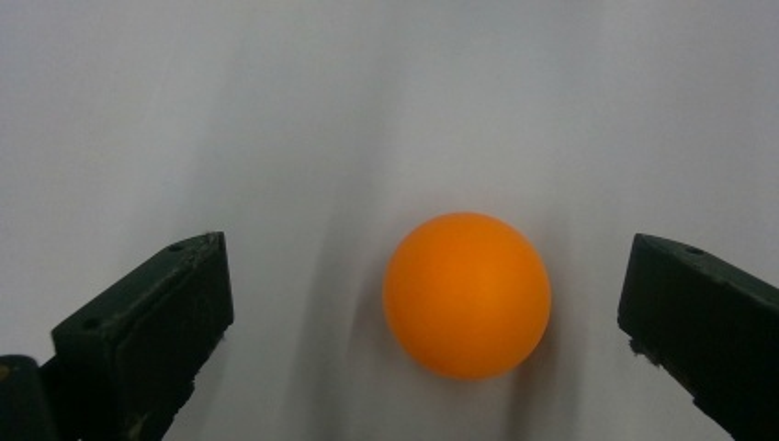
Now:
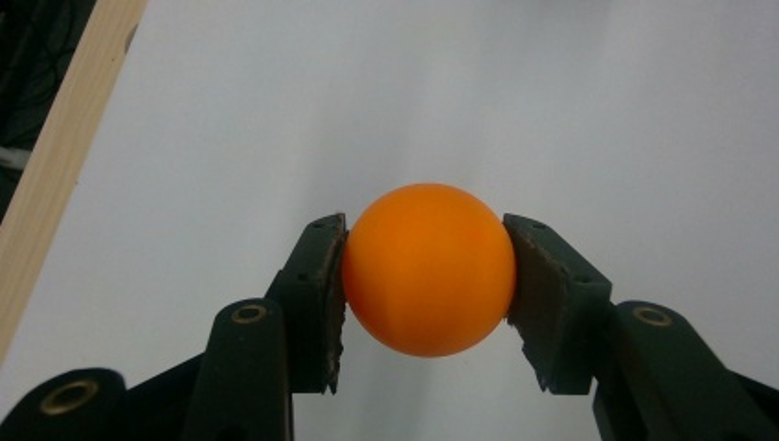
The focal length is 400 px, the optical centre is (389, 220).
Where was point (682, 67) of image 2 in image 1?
[741, 51]
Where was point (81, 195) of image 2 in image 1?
out of view
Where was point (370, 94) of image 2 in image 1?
[190, 105]
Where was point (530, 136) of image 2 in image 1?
[485, 182]
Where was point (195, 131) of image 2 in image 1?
out of view
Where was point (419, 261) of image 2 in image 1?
moved
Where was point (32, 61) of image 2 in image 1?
out of view
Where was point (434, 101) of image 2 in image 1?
[307, 117]
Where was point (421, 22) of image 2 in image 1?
out of view
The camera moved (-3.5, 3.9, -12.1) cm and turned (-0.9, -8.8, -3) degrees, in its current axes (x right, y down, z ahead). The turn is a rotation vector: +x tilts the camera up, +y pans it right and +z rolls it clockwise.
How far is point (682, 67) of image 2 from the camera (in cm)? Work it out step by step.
In image 1: (741, 51)
Lens distortion: small
Without the rotation = (741, 51) rotated by (0.9, 8.8, 3) degrees = (883, 37)
Shift in x = 883 - 682 = 201 px
Pixels from centre = 883 - 389 = 494 px
Depth = (focal length · move right - pixels from centre · move ahead) / shift = (400 · (-3.5) - 494 · (-12.1)) / 201 = (-1400 - (-5977.4)) / 201 = 4577.4 / 201 = 22.8 cm
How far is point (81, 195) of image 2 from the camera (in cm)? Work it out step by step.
In image 1: out of view, so can't triangulate
Depth ≈ 32.0 cm
